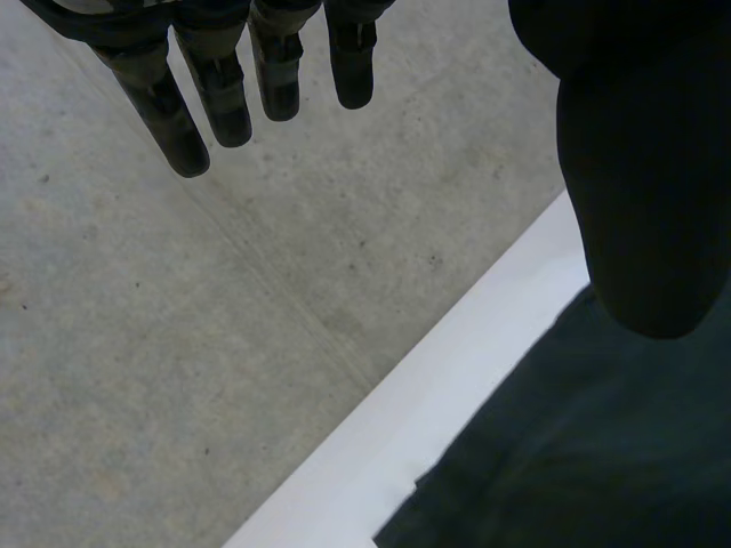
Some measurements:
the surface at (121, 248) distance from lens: 0.570 meters.
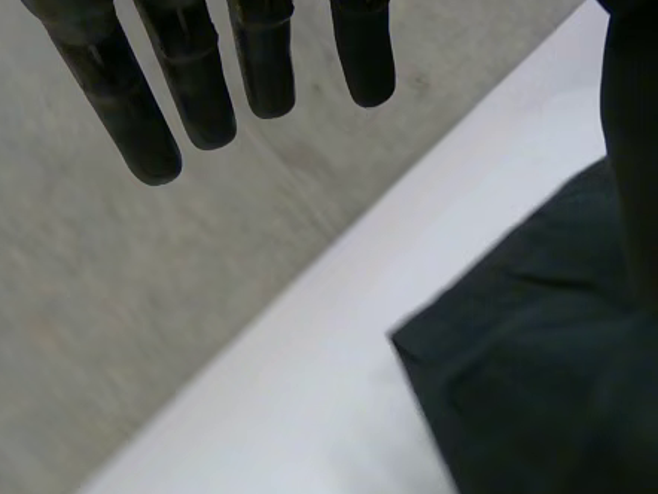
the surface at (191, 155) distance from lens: 0.668 meters.
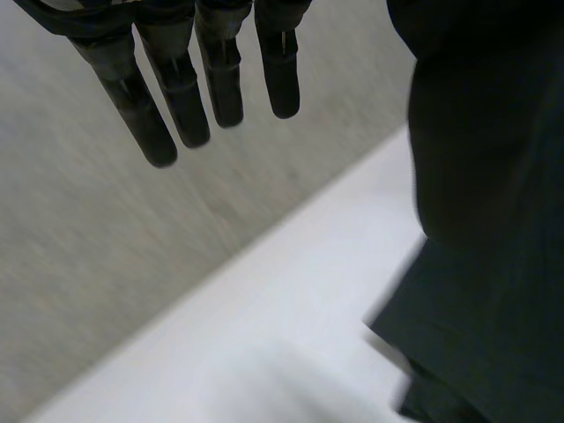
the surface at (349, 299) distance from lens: 0.411 meters.
